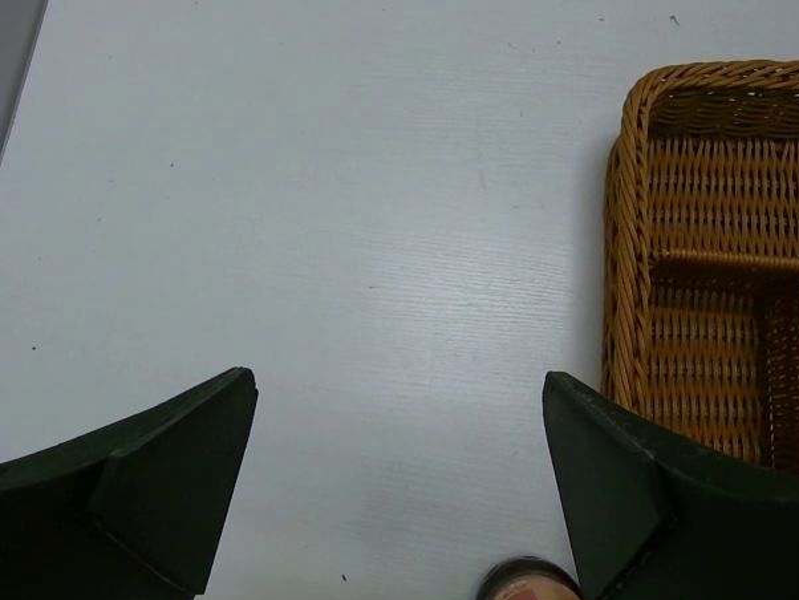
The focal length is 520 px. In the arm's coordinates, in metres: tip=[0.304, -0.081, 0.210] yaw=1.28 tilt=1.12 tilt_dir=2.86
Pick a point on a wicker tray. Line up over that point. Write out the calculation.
Wicker tray: pixel (726, 202)
Spot straight below the gripper: (413, 420)
Offset right in the image ≈ 0.213 m
Offset up in the image ≈ 0.147 m
Image right, in the arm's axes = (cos(yaw), sin(yaw)) = (cos(1.28), sin(1.28)) = (0.287, 0.958)
Image up, in the arm's axes = (-sin(yaw), cos(yaw)) = (-0.958, 0.287)
Move = offset right × image right + offset up × image up = 0.213 × (0.287, 0.958) + 0.147 × (-0.958, 0.287) = (-0.080, 0.246) m
Goal = tip + move = (0.304, -0.081) + (-0.080, 0.246) = (0.224, 0.165) m
Length of the move = √((-0.080)² + 0.246²) = 0.259 m
Already lined up (within 0.02 m)? 0.259 ≥ 0.02, so no
